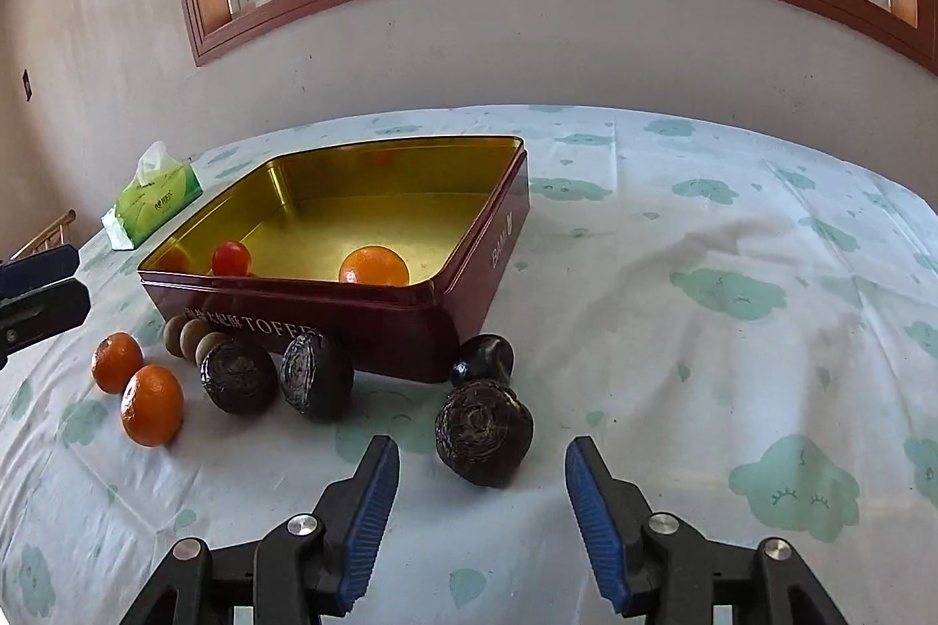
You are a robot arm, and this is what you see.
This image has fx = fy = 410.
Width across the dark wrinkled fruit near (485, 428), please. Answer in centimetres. 3.3cm
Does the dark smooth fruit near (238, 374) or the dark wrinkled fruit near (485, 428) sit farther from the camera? The dark smooth fruit
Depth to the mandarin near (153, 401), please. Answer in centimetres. 14.9cm
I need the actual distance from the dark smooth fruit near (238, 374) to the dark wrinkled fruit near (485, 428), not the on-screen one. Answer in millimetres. 118mm
